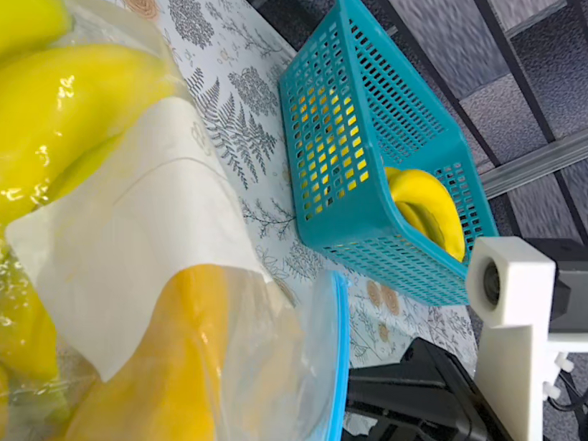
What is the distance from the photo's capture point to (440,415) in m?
0.218

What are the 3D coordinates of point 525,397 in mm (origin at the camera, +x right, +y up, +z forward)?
(98, -71, 214)

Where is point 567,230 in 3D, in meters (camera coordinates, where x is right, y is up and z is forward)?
(0.446, -0.015, 0.822)

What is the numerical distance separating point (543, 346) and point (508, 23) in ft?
1.842

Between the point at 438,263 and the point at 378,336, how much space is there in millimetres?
100

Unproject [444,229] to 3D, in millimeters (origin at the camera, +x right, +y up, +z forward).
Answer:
(165, -9, 547)

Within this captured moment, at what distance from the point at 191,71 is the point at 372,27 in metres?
0.219

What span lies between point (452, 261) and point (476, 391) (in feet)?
0.634

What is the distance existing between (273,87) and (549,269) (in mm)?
364

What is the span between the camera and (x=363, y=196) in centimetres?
37.9

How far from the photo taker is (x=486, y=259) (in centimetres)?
22.1

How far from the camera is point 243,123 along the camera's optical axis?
1.412ft

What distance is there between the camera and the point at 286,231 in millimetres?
427

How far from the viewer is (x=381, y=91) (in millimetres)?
592

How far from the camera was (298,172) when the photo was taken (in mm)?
451

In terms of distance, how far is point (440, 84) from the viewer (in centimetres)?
72.7

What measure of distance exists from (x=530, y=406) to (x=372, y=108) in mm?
448

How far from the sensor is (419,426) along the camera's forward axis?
0.220 meters
